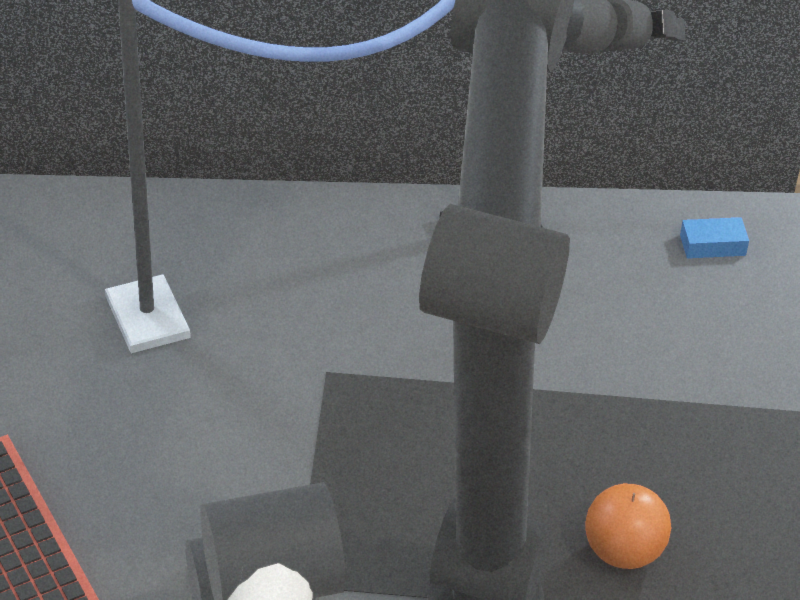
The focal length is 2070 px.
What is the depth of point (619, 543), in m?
1.892
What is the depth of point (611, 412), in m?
2.079
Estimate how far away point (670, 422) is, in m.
2.072
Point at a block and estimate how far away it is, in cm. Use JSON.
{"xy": [714, 237], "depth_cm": 223.9}
